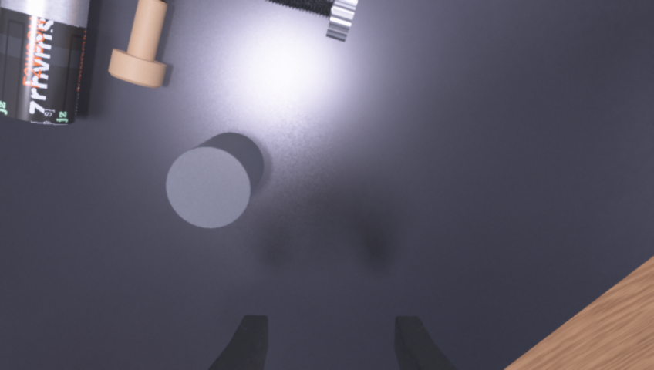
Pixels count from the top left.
pixel (112, 350) camera depth ... 20.4 centimeters
range to the cylinder seen at (215, 179) ... 14.5 centimeters
pixel (598, 368) vs the battery seen at (42, 58) closest ... The battery seen at (42, 58)
more distant of pixel (612, 53) / the bolt seen at (332, 10) ... Pixel (612, 53)
pixel (544, 298) range from camera ... 20.5 centimeters
Distance (the battery seen at (42, 58), the bolt seen at (332, 10)) ... 10.1 centimeters
pixel (544, 298) distance from pixel (493, 331) ... 2.8 centimeters
